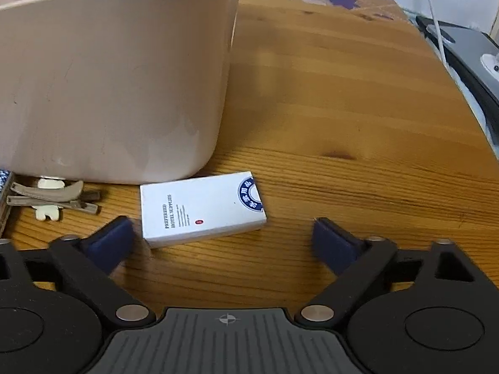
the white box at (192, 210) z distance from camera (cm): 15.1
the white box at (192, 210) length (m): 0.060
